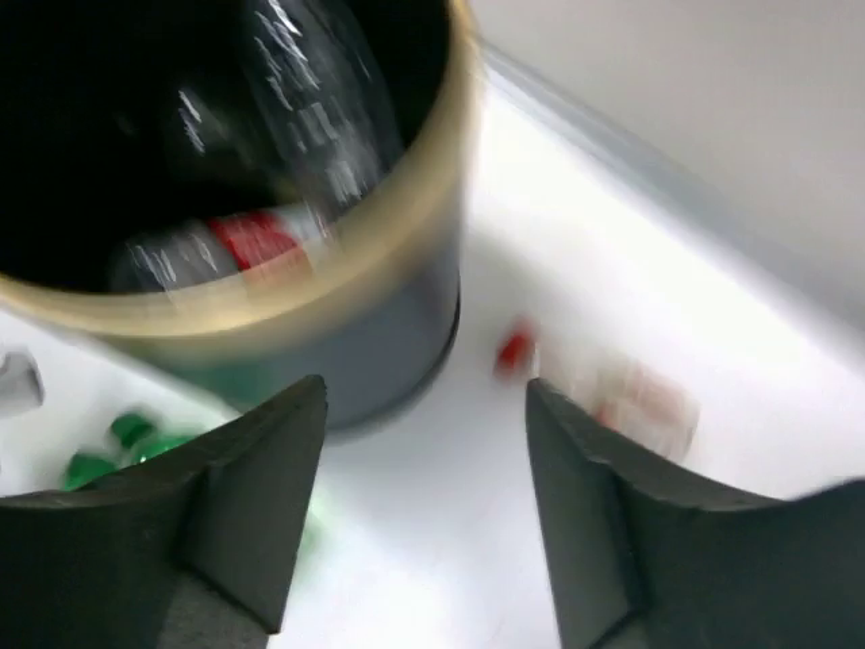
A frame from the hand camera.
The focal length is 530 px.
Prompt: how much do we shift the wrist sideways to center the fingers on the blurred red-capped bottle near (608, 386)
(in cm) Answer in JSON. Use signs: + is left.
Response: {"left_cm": -13.4}

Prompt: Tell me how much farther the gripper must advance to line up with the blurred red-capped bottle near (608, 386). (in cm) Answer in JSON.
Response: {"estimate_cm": 14.9}

